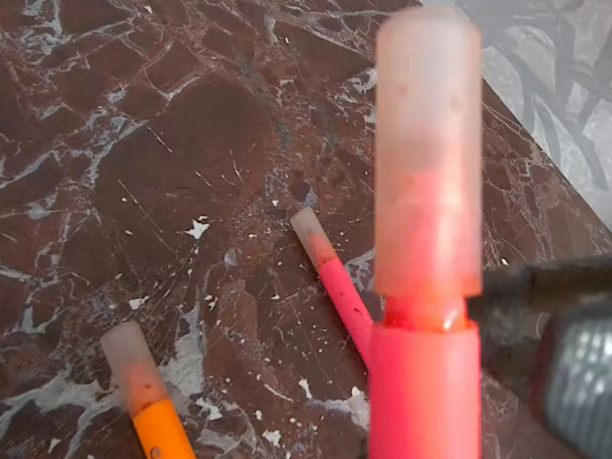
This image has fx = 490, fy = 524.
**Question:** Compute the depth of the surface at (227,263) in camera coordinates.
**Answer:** 285 mm

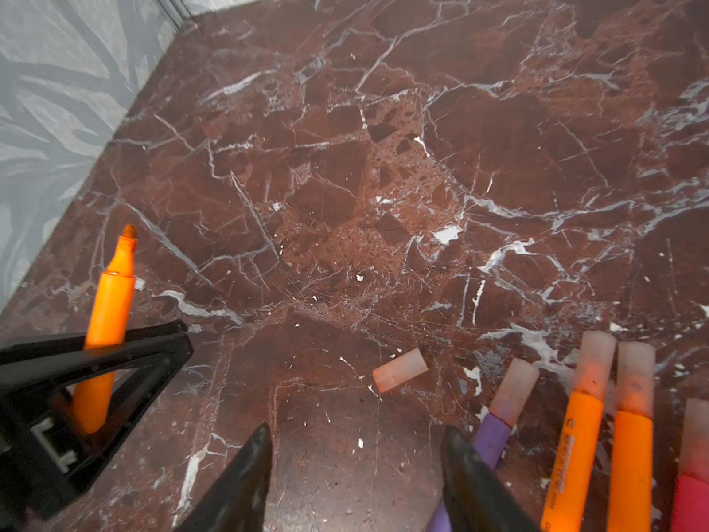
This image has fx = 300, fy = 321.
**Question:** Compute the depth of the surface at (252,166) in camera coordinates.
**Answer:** 346 mm

